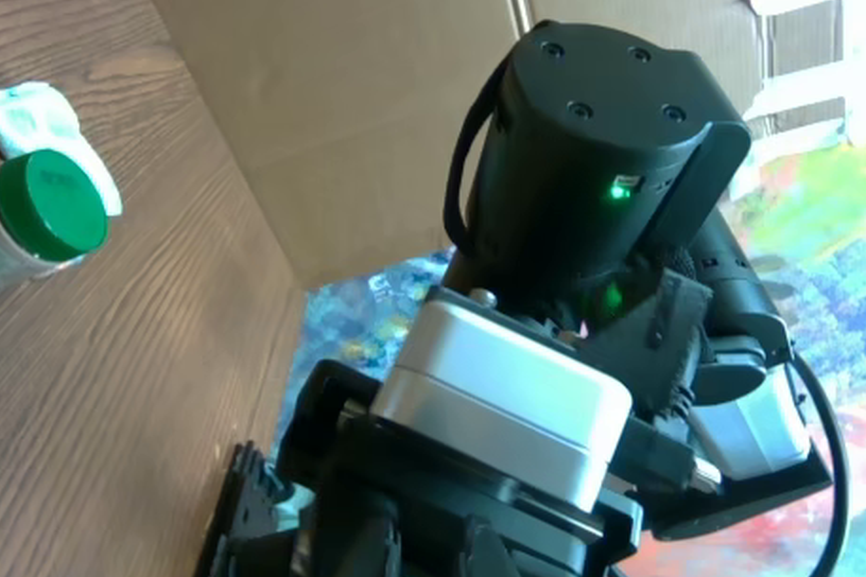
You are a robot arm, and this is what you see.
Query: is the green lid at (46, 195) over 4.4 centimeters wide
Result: yes
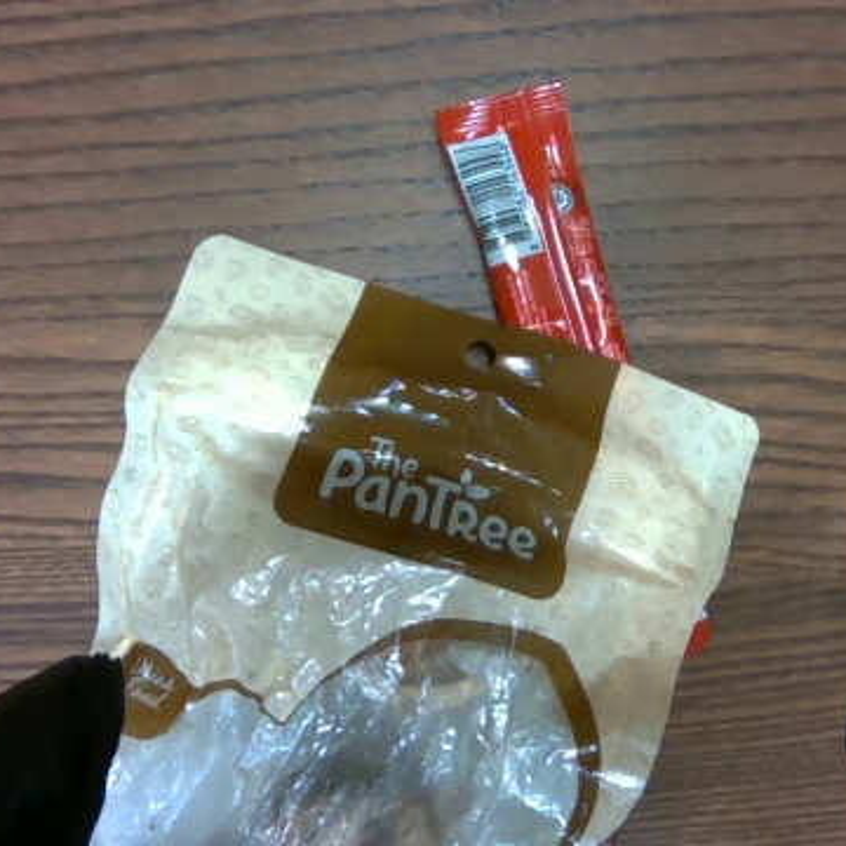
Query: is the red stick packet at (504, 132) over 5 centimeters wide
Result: no
